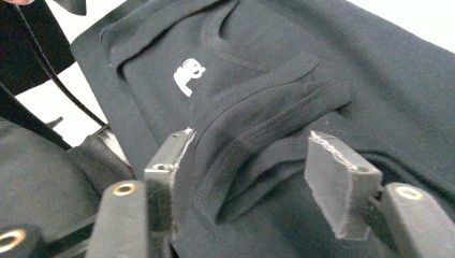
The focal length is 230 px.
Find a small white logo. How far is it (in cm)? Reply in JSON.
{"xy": [190, 72], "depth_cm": 17.5}
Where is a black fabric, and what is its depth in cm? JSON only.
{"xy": [49, 198], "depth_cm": 20.8}
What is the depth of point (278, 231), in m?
0.13
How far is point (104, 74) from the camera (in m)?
0.24
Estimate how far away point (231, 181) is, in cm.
13.7
